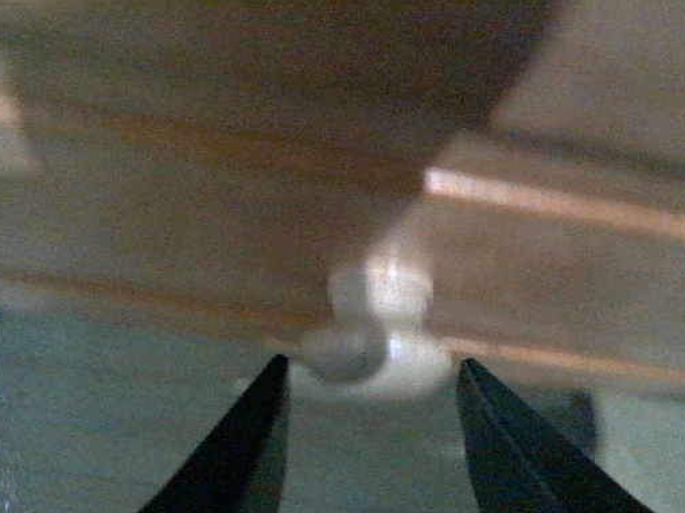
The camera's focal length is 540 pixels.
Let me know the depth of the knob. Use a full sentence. Measured from the camera, the knob is 9.2 cm away.
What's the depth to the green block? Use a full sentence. This photo doesn't show any green block.
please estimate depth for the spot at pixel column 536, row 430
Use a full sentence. Measured from the camera, the spot at pixel column 536, row 430 is 7.9 cm away.
